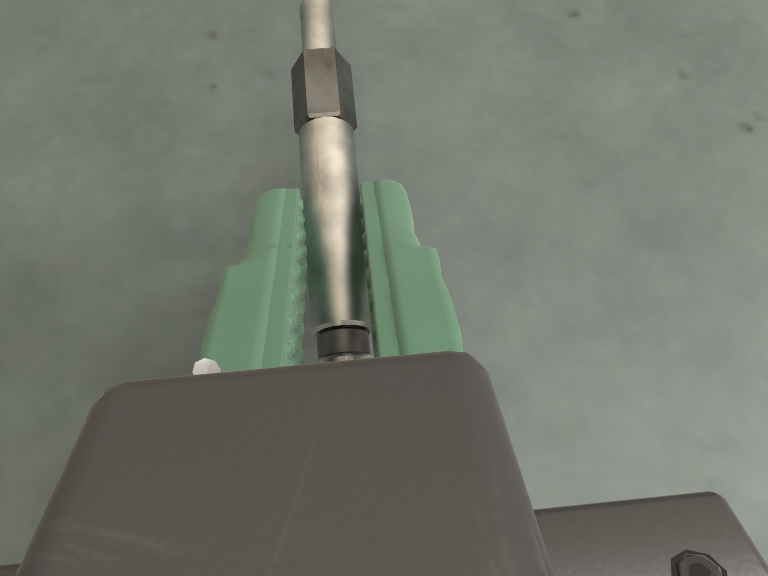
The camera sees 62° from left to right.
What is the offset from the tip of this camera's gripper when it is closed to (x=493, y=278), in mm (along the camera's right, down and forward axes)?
(50, 16, 50)

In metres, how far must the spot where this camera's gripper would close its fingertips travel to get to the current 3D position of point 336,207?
0.009

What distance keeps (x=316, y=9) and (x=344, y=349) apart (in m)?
0.10

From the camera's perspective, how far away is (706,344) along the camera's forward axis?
207 mm

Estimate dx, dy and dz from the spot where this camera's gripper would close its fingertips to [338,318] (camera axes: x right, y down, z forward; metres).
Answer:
(0.003, 0.026, -0.020)

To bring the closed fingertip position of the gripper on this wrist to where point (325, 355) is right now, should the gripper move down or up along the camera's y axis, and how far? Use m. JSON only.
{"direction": "down", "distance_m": 0.034}

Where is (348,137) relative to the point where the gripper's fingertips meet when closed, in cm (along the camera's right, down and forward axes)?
(0.4, -2.0, 0.2)

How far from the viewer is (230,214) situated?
22.7cm

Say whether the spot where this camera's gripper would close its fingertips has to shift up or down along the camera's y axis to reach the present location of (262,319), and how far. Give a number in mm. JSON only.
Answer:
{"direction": "down", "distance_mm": 25}

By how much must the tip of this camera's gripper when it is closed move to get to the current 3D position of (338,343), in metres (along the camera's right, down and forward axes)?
(0.003, 0.032, -0.021)

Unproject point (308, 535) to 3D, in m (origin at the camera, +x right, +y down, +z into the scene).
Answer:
(-0.004, 0.014, 0.037)

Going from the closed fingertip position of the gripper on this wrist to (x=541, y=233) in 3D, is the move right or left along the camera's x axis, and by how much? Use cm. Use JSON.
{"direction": "right", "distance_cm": 6.8}

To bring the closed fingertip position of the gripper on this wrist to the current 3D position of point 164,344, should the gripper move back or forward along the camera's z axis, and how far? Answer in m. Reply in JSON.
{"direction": "forward", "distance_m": 0.042}

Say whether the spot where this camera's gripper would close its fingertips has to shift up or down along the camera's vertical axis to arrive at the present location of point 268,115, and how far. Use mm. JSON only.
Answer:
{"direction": "up", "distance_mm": 46}

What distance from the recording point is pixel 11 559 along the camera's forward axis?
0.18 meters

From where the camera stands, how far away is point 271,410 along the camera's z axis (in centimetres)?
4.6

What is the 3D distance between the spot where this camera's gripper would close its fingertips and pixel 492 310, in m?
0.07

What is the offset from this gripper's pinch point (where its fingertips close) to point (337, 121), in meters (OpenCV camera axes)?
(0.001, -0.024, 0.001)
